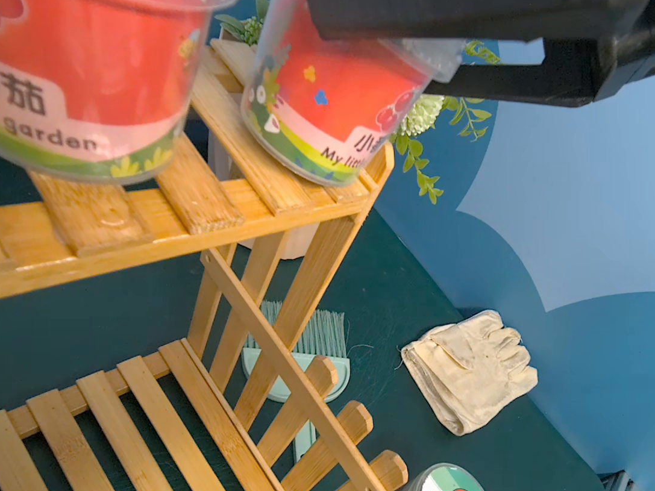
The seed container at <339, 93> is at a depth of 5.4 in.
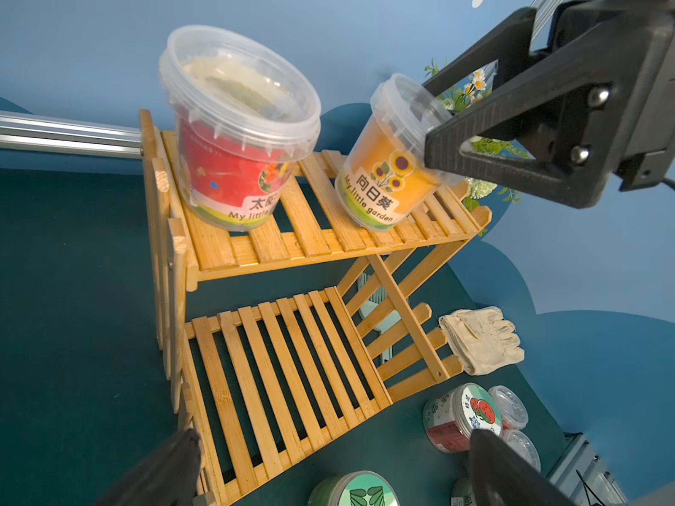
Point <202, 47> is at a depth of 5.0 in.
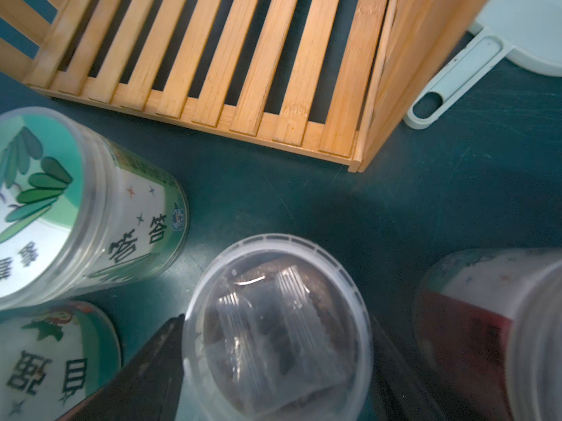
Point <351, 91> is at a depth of 6.4 in.
